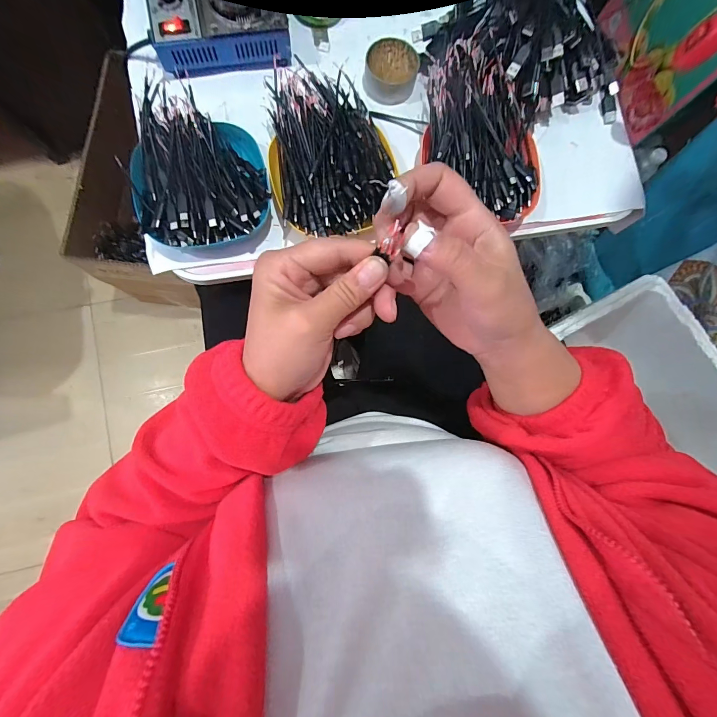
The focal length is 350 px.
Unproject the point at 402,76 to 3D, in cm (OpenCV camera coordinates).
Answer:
(5.3, -34.2, 43.0)

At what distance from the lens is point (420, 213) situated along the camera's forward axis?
23.2 cm

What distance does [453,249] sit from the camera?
0.19m

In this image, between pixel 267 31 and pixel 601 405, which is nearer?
pixel 601 405

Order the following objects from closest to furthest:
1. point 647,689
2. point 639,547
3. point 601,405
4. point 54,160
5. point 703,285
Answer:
point 647,689, point 639,547, point 601,405, point 703,285, point 54,160

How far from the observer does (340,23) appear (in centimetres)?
45.1

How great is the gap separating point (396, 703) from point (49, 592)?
22.2 centimetres

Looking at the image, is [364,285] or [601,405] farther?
[601,405]

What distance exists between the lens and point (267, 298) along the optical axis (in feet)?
0.67

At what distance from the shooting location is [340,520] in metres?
0.23

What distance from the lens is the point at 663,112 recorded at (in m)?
0.70

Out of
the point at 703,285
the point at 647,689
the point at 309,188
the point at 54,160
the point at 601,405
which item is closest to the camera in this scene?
the point at 647,689

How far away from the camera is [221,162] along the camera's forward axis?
373 mm

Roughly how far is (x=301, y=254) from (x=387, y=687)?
8.65 inches

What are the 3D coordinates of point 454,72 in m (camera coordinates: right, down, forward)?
(0.104, -0.312, 0.387)

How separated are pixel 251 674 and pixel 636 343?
2.548 feet

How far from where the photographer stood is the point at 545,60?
0.41 m

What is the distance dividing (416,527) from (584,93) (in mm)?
528

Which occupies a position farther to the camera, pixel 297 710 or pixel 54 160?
pixel 54 160

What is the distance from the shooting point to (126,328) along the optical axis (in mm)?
866

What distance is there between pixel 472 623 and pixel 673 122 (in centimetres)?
105.9

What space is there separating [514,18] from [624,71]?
0.57 meters

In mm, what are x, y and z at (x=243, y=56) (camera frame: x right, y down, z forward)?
(-132, -347, 407)
